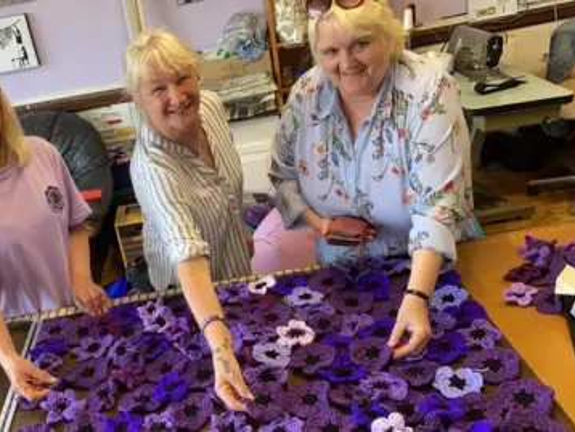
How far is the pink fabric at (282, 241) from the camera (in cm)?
197.8
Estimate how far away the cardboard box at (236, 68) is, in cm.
315.6
